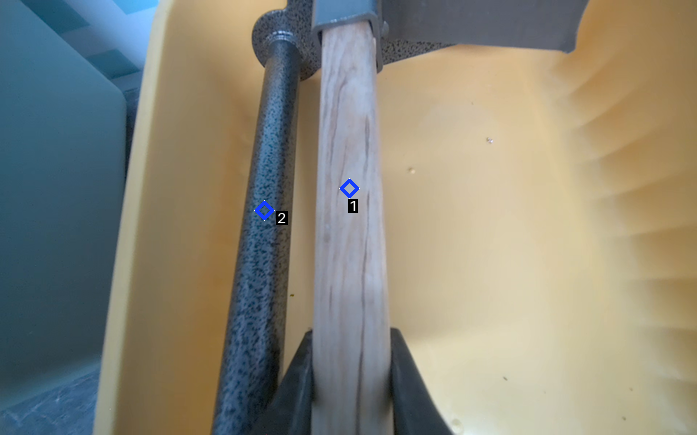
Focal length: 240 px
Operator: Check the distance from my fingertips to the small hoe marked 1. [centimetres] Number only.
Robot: 6.0
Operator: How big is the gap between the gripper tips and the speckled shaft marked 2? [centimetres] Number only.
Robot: 6.2
